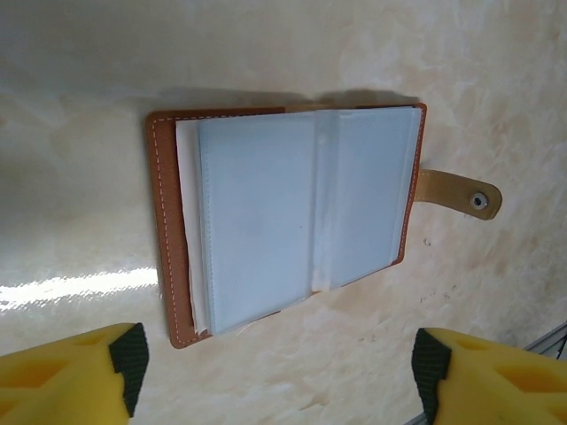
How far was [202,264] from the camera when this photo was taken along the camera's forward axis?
0.477 ft

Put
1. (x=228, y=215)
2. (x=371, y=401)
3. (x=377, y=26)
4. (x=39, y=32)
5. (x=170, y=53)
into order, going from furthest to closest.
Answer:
1. (x=371, y=401)
2. (x=377, y=26)
3. (x=228, y=215)
4. (x=170, y=53)
5. (x=39, y=32)

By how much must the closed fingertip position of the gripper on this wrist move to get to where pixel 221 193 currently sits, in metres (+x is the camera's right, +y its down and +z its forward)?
(-0.023, -0.043, 0.045)

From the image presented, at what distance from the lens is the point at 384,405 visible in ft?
0.981

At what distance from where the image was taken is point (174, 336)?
15.4 cm

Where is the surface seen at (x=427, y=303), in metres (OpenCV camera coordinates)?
(0.123, 0.072, 0.286)

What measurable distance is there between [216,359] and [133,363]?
98mm

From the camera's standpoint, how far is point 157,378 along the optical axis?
161 millimetres

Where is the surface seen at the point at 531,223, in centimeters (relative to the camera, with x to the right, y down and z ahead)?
(26.4, 0.8, 35.9)

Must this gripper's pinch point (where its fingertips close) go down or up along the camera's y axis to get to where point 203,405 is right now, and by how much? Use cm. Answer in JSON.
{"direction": "down", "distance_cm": 6.6}

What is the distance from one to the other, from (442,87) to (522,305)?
1.148 feet

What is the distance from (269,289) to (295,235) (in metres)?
0.029

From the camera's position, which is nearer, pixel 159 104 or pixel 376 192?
pixel 159 104

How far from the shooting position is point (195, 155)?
0.430 ft

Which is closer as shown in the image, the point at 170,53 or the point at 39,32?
the point at 39,32

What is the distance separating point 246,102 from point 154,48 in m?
0.040

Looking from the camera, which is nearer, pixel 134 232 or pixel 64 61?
pixel 64 61

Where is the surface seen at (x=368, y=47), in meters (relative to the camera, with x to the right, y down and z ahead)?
(0.045, -0.083, 0.171)

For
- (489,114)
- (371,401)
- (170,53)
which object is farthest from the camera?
(371,401)

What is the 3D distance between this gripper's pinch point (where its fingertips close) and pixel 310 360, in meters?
0.142

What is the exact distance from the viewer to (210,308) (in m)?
0.152

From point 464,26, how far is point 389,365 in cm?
24.8

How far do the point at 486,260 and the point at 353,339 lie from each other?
17.3 cm

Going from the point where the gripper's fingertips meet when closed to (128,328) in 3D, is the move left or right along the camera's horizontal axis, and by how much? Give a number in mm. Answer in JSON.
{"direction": "left", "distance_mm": 38}

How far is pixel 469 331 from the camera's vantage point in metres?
0.355

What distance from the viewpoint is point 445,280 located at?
291mm

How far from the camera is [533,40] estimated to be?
25.3 cm
